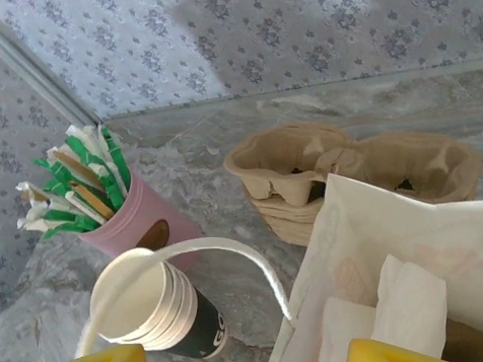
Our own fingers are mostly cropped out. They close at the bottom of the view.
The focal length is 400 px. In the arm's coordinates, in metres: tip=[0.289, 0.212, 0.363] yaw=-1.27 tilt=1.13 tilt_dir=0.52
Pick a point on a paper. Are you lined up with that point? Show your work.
Paper: at (411, 306)
Going straight down, the gripper lands: below the image
Gap right in the image ~ 0.035 m
Gap up in the image ~ 0.049 m
Image right, in the arm's axes = (cos(yaw), sin(yaw)) = (cos(-1.27), sin(-1.27)) = (0.296, -0.955)
Image up, in the arm's axes = (-sin(yaw), cos(yaw)) = (0.955, 0.296)
Move = gap right * image right + gap up * image up = 0.035 * (0.296, -0.955) + 0.049 * (0.955, 0.296) = (0.057, -0.019) m
New position = tip + move = (0.289, 0.212) + (0.057, -0.019) = (0.346, 0.193) m
Distance to move = sqrt(0.057**2 + (-0.019)**2) = 0.060 m
Lined up (within 0.02 m)? 0.060 >= 0.02, so no
